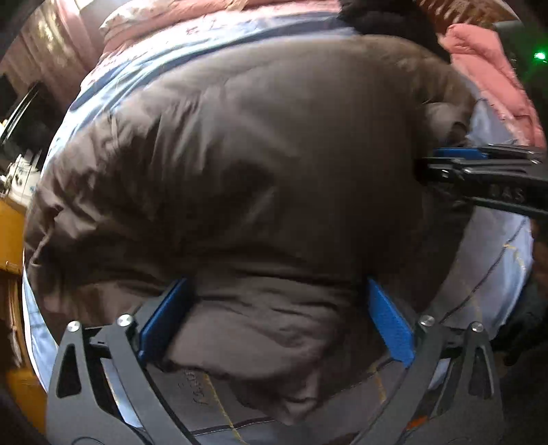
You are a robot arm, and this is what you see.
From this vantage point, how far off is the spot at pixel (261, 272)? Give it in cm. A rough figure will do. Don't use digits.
eleven centimetres
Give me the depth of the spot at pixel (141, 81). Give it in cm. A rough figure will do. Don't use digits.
thirty-four centimetres
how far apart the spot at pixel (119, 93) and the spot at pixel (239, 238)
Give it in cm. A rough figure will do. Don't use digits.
fifty-three centimetres
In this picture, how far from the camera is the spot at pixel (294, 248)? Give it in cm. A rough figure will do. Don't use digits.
eleven centimetres
